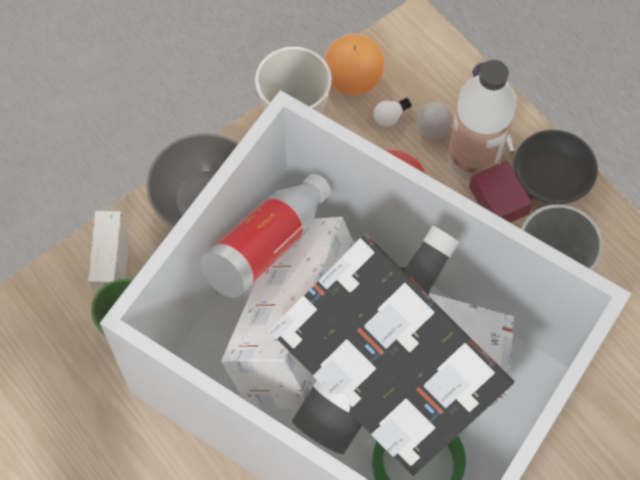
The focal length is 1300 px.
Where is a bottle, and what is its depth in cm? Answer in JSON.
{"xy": [263, 236], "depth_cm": 129.2}
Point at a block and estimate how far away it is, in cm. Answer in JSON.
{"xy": [501, 192], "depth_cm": 148.1}
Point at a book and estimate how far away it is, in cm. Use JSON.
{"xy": [391, 355], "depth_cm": 120.6}
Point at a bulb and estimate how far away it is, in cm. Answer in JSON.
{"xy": [390, 111], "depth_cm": 152.5}
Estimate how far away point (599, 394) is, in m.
1.417
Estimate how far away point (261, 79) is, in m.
1.483
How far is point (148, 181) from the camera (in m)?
1.473
